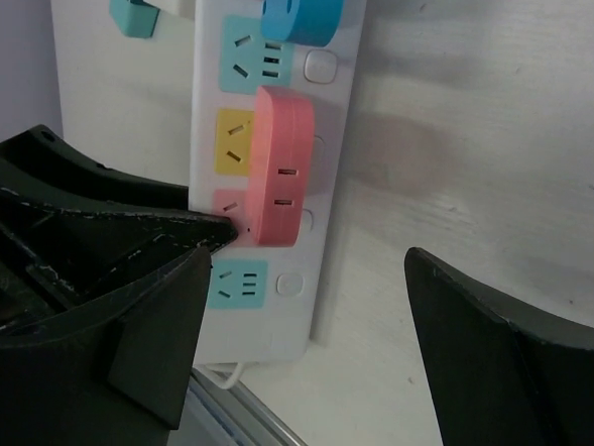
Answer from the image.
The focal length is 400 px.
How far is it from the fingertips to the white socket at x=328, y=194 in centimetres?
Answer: 7.3 cm
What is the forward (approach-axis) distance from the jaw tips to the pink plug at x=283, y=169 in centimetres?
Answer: 2.6 cm
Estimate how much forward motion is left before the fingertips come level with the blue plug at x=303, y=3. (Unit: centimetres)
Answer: 5.2 cm
